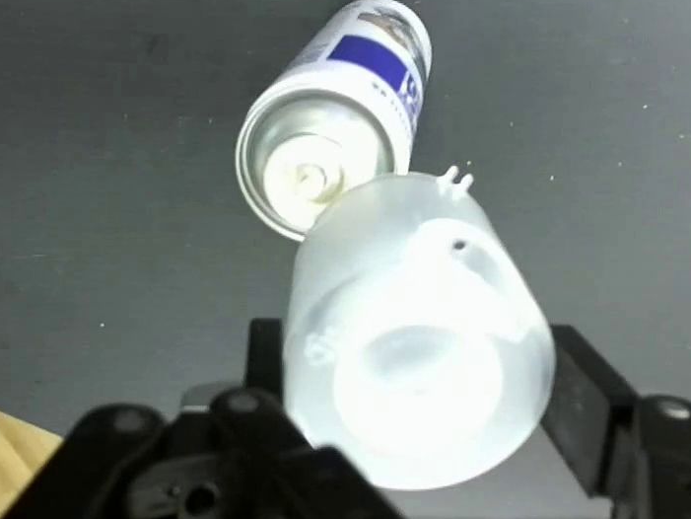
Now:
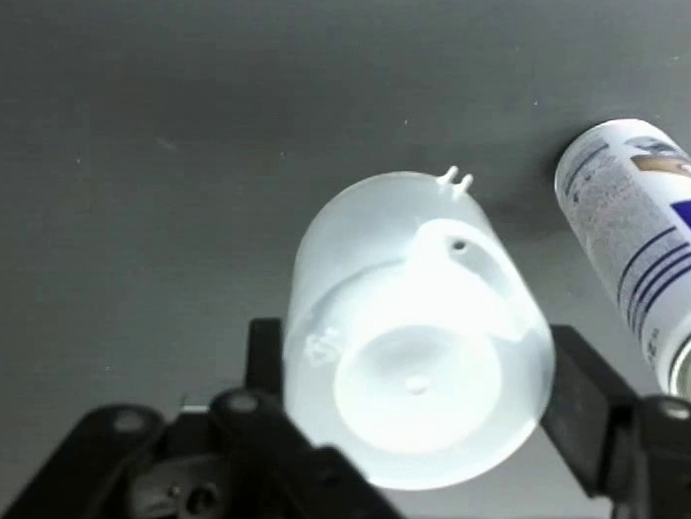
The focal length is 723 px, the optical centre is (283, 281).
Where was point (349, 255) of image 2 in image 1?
moved
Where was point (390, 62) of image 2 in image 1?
out of view
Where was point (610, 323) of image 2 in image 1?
hidden
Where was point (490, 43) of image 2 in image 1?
out of view
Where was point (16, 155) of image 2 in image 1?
out of view
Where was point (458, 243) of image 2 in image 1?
moved
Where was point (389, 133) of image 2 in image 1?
out of view
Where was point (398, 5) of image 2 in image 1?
out of view
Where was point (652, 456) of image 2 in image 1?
on the gripper
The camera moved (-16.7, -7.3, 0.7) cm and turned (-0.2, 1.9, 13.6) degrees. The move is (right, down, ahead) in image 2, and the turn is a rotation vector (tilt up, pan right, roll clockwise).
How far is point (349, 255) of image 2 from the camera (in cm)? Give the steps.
Same point in image 1: it moved, so can't triangulate
Depth by eye ≈ 17.7 cm
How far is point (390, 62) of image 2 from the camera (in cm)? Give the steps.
Same point in image 1: out of view, so can't triangulate
Depth by eye ≈ 36.8 cm
